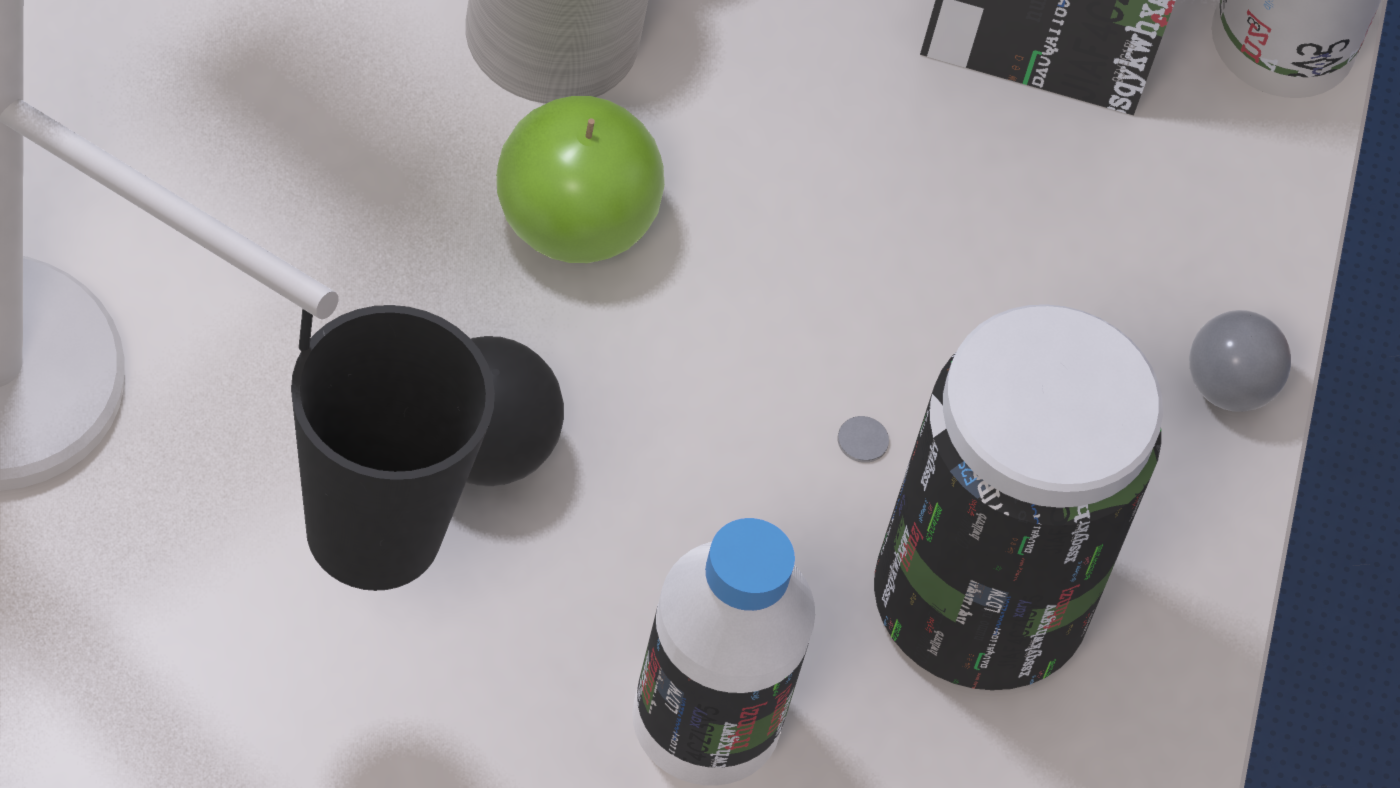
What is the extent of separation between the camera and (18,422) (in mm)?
1726

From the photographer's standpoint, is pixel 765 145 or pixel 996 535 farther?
pixel 765 145

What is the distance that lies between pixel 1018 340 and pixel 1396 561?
124.3cm

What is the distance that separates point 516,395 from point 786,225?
172mm

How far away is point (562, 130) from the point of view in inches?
69.72

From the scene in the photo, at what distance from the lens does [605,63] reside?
1835mm

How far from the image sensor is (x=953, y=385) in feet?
5.326

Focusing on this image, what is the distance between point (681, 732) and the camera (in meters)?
1.671

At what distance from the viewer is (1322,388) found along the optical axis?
2.891 meters

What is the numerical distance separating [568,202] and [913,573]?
0.666 ft

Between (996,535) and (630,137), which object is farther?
(630,137)

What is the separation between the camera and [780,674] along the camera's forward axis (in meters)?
1.636

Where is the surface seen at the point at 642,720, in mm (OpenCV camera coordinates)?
(-21, 120, 1693)

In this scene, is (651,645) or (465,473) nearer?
(465,473)

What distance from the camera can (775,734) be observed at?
1690 millimetres

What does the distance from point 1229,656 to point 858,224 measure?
0.232m

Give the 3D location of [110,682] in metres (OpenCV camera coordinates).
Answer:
(-0.216, 0.106, 1.691)
